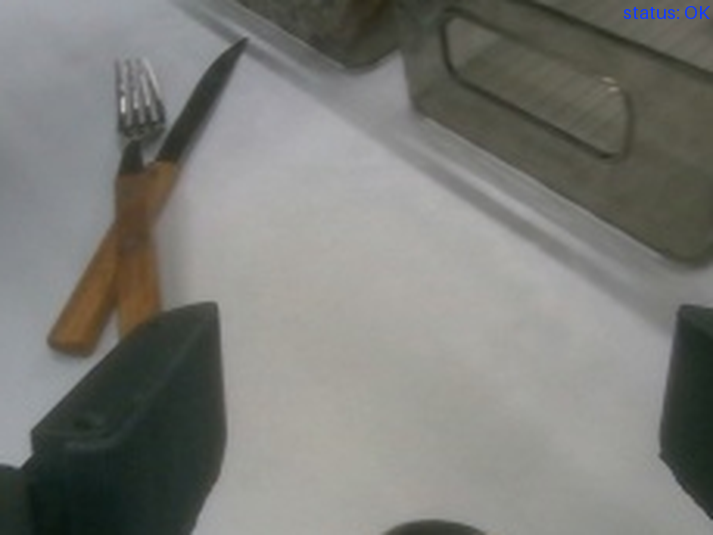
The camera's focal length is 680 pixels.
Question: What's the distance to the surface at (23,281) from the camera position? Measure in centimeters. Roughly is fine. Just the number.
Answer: 28

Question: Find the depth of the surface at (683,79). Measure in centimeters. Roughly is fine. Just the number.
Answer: 18

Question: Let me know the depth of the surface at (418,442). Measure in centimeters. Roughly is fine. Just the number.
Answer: 21

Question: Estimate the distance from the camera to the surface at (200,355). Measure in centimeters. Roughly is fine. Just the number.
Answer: 9

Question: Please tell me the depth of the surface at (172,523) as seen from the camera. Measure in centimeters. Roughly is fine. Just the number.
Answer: 8

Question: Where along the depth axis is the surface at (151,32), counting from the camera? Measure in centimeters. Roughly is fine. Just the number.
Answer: 40

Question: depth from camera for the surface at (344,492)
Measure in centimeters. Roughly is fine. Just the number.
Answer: 20

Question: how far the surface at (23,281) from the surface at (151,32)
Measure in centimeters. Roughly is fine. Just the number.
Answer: 18

